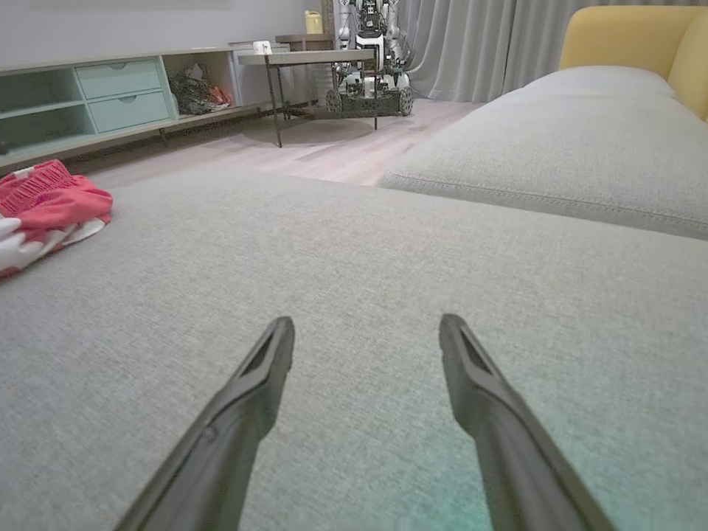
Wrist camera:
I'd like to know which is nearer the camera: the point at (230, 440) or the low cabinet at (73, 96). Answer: the point at (230, 440)
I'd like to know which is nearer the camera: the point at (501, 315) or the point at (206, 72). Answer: the point at (501, 315)
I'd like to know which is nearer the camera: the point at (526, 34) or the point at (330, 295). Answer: the point at (330, 295)
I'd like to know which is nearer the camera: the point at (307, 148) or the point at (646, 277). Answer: the point at (646, 277)
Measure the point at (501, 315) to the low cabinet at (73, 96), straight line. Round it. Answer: 230 cm
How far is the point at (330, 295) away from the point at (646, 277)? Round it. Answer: 18 cm
